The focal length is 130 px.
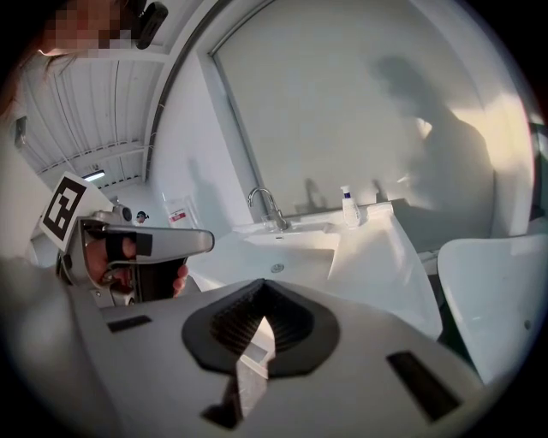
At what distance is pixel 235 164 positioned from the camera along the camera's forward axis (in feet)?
2.679

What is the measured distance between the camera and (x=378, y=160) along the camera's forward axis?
483 mm

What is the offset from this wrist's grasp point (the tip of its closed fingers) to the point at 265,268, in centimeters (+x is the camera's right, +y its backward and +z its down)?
(-2.1, -48.2, 18.1)

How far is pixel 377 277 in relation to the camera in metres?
0.220

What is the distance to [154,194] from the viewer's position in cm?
287.9

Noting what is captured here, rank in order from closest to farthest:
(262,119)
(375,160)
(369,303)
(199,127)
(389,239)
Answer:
1. (369,303)
2. (389,239)
3. (375,160)
4. (262,119)
5. (199,127)

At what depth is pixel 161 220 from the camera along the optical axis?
120.52 inches

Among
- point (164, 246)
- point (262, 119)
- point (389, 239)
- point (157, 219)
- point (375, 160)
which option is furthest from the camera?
point (157, 219)

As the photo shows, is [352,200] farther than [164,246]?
Yes

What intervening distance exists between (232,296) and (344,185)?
717 millimetres

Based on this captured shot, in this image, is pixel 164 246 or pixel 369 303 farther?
pixel 369 303

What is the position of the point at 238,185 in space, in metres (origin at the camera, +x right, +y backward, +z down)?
(-0.218, -0.841, -0.226)

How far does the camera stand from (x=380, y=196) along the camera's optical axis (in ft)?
1.744

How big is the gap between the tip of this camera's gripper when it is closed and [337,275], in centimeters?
25.3

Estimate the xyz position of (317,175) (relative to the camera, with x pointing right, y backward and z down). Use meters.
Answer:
(0.258, -0.678, -0.239)

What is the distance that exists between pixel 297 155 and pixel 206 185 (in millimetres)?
828

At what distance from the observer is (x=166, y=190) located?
6.371 ft

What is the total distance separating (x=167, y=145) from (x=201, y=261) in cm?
180.4

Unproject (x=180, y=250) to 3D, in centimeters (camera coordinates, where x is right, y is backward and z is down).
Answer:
(-8.4, -10.4, 2.9)

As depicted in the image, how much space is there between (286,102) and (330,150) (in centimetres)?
38.9

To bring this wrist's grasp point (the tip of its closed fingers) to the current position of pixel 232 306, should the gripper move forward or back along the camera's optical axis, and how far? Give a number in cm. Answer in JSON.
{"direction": "back", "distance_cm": 3.9}

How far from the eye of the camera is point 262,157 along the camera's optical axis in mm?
825

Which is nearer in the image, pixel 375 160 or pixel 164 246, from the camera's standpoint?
pixel 164 246

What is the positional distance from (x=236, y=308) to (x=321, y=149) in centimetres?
74.8

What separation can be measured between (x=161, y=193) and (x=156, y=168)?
545 millimetres

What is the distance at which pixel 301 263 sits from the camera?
0.530 meters

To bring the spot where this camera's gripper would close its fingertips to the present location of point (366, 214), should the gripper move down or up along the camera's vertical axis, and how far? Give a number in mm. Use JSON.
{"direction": "up", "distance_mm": 71}
